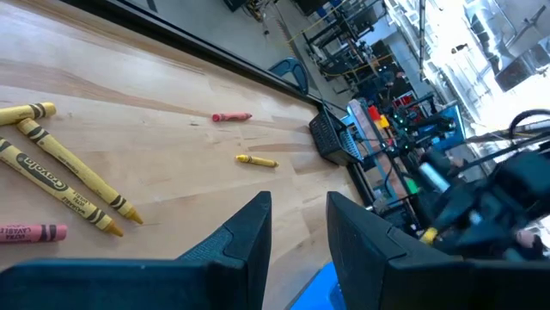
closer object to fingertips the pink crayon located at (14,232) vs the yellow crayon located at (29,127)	the pink crayon
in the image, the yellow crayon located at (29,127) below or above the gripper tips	above
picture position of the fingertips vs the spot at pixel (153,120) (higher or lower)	lower
